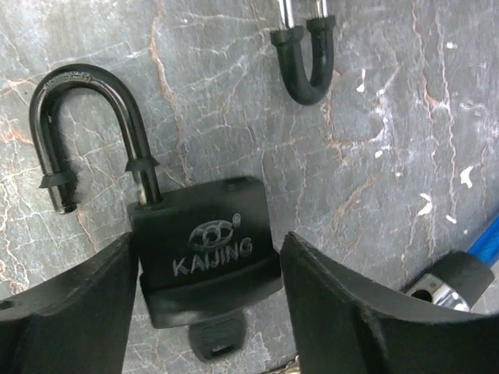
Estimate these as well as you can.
What lateral offset do the fingertips have to make up to be aligned with the key at (287, 373)? Don't use digits. Right four centimetres.
What depth does the camera see the black padlock at (202, 247) at? Don't use digits. Thirteen centimetres.
